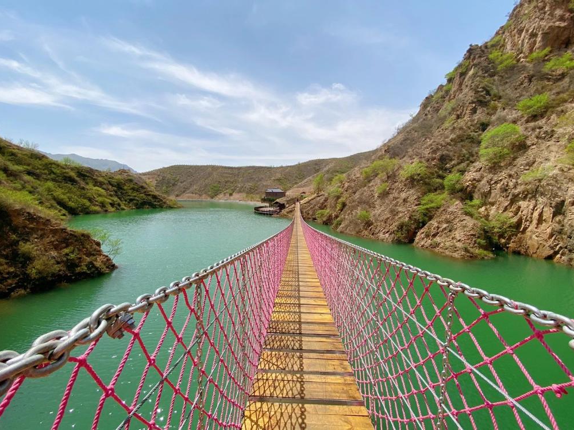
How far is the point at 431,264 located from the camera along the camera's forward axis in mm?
11972

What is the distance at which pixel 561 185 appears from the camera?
1195cm

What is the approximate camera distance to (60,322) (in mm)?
6534

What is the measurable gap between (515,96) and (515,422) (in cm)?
2360

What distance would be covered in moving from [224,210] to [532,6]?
43194mm

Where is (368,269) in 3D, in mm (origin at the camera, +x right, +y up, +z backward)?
(1013, -682, -3234)

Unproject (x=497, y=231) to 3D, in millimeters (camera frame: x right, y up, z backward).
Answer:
(11115, -884, -13688)

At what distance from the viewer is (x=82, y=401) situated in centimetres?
412

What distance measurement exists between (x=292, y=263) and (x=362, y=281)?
4.07 meters

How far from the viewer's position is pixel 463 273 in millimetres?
10549

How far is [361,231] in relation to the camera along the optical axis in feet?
68.8

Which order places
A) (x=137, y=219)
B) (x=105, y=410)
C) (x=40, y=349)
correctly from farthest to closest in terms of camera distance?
(x=137, y=219), (x=105, y=410), (x=40, y=349)

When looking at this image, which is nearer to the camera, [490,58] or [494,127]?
[494,127]

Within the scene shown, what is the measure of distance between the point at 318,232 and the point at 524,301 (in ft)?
23.6

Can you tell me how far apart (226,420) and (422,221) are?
1776 centimetres

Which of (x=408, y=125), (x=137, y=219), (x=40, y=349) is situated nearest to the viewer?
(x=40, y=349)

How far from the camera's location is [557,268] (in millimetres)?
10711

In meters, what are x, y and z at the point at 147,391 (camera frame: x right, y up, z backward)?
(-2.44, -3.08, -4.53)

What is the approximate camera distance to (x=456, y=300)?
769 centimetres

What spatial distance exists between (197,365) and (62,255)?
34.8ft

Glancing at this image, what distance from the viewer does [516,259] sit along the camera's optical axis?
12.3m

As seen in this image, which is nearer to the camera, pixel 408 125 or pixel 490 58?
pixel 490 58

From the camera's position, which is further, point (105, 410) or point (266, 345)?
point (105, 410)
